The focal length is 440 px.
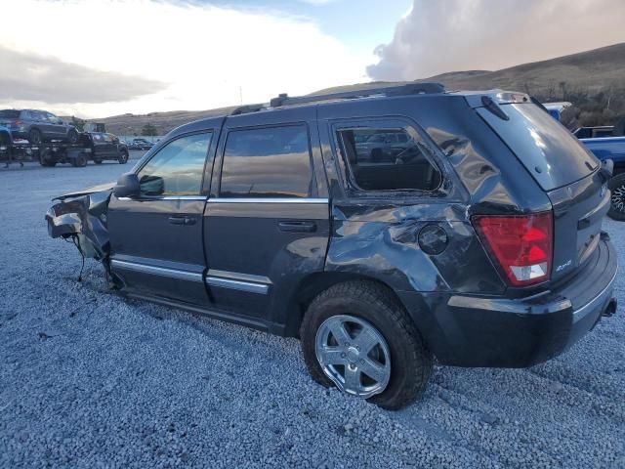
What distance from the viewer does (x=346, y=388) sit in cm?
276

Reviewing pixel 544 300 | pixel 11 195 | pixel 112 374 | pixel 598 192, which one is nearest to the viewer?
pixel 544 300

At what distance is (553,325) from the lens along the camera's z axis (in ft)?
6.99

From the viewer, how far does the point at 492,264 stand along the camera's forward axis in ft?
7.05

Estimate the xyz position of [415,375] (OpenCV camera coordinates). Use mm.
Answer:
(582, 797, 2471)

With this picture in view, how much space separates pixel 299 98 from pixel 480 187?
151 cm

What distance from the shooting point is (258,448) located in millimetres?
2348

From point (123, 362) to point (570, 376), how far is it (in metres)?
3.14

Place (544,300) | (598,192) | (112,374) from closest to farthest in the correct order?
1. (544,300)
2. (598,192)
3. (112,374)

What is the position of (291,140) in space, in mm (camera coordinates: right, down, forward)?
(-135, -608, 2820)

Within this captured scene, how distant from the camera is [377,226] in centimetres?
241

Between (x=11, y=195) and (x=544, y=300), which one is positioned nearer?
(x=544, y=300)

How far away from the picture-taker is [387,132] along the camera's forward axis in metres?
2.48

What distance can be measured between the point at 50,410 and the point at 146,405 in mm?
587

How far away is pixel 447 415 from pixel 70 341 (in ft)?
9.78

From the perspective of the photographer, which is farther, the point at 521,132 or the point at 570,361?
the point at 570,361

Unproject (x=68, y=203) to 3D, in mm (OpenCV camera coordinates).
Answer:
(-2517, -318, 4520)

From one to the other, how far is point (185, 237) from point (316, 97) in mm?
1442

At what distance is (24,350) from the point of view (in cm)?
347

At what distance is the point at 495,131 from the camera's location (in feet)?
7.32

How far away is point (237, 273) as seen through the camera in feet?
10.2

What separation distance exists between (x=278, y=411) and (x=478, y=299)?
1.35 m

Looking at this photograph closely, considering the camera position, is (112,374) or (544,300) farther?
(112,374)
